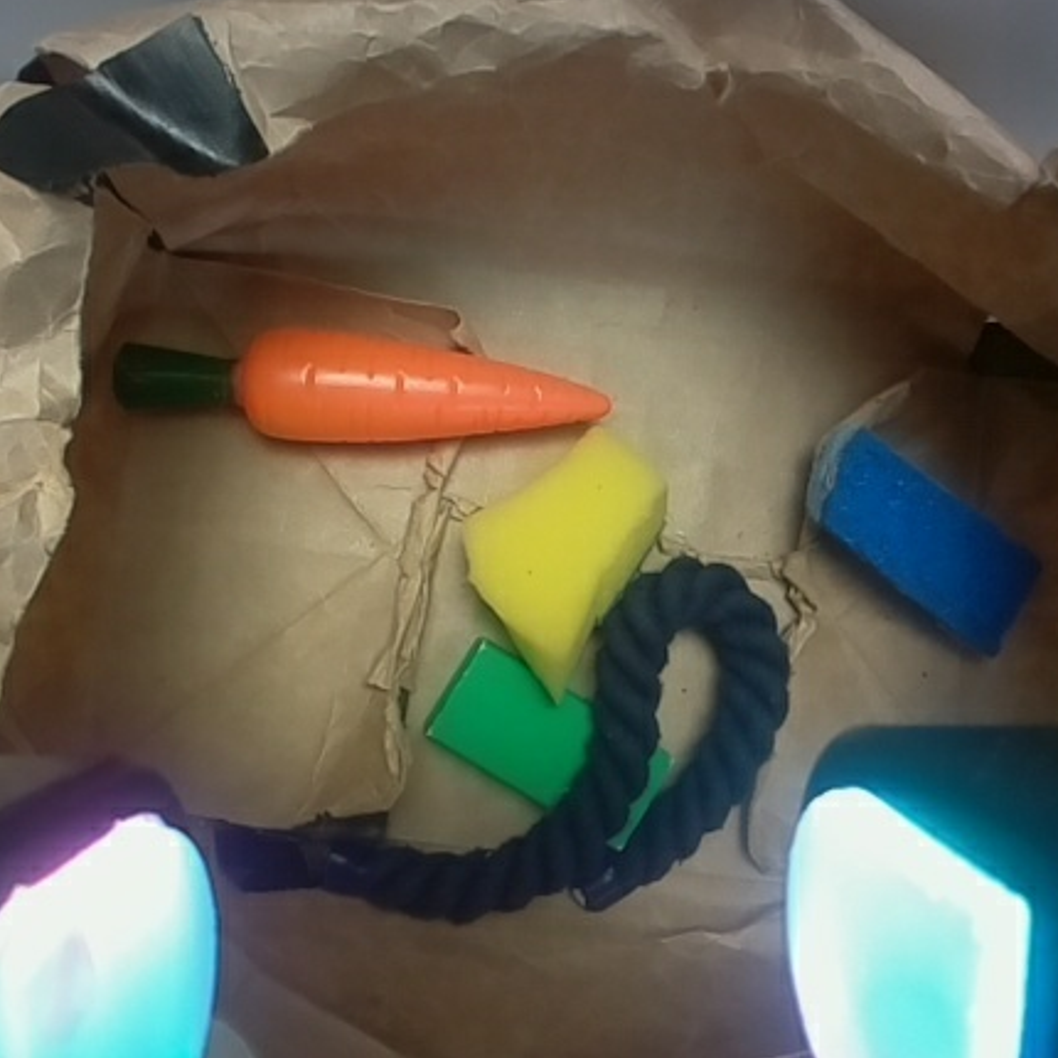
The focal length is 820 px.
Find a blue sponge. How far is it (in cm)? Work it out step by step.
Pixel: (923, 537)
Edge pixels: (885, 579), (953, 492)
Size in the image = sqrt((953 - 885)^2 + (579 - 492)^2) = 110 px
True size: about 2.9 cm
Distance from the camera = focal length * true size / size in the image = 820 * 2.9 / 110 = 21.6 cm
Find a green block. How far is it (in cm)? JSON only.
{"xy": [517, 722], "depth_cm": 21.2}
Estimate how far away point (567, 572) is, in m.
0.197
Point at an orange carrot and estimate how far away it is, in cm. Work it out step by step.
Pixel: (394, 389)
Edge pixels: (113, 369), (609, 411)
Size in the image = sqrt((609 - 113)^2 + (411 - 369)^2) = 498 px
True size: about 13.1 cm
Distance from the camera = focal length * true size / size in the image = 820 * 13.1 / 498 = 21.6 cm
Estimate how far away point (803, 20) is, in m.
0.138
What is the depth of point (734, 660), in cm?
21.4
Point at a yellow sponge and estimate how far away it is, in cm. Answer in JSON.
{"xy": [567, 549], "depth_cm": 19.9}
